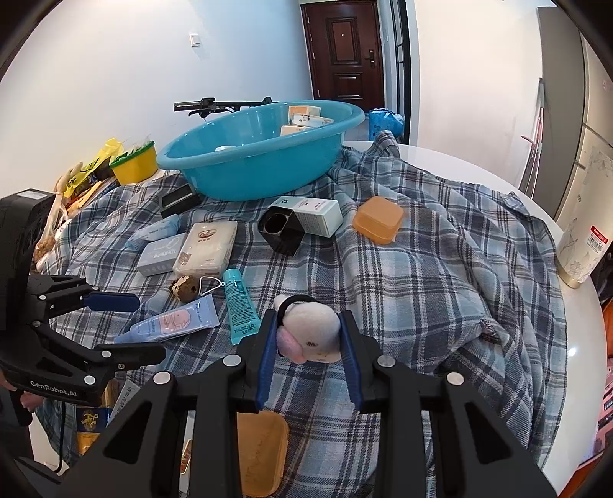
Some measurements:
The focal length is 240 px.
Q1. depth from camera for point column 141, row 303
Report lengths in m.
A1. About 0.211 m.

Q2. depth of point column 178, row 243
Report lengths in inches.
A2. About 9.6 in.

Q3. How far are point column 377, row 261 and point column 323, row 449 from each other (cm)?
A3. About 13.9 cm.

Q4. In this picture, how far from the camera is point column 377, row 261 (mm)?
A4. About 176 mm.

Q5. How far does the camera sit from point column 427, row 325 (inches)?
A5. About 5.5 in.

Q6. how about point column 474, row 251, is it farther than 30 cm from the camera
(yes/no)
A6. No.

